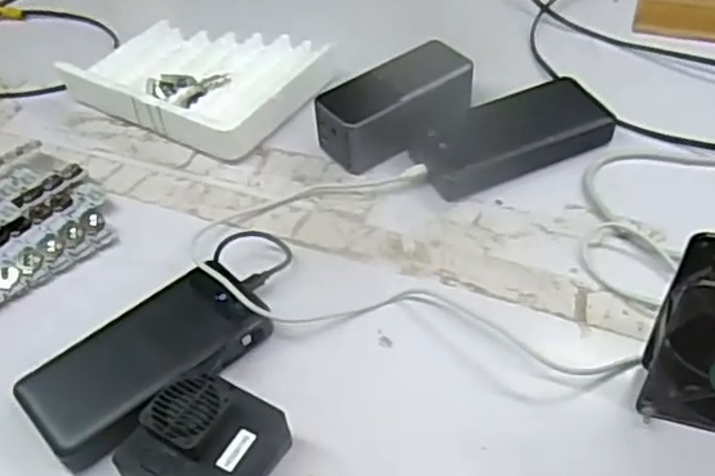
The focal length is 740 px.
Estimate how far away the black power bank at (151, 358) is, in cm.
48.4
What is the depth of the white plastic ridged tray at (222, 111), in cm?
67.8
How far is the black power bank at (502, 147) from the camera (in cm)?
60.3
